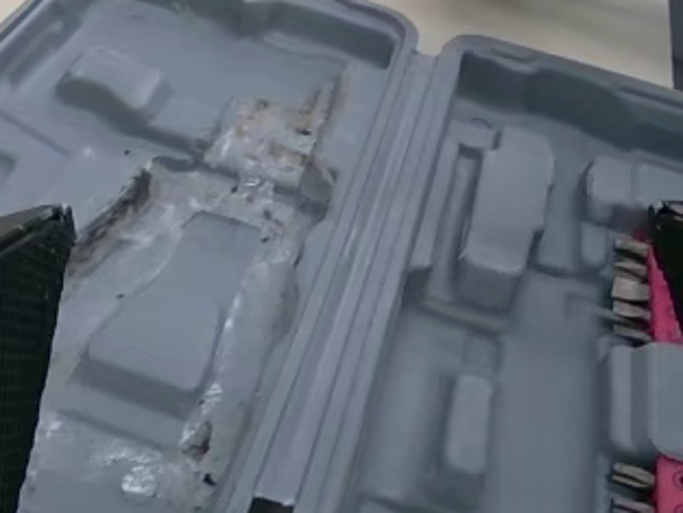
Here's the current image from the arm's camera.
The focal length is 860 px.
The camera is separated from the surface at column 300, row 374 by 7 inches.
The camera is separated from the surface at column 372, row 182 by 9 inches.
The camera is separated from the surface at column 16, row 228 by 3 inches.
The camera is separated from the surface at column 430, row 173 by 9 inches.
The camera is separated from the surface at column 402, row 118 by 10 inches.
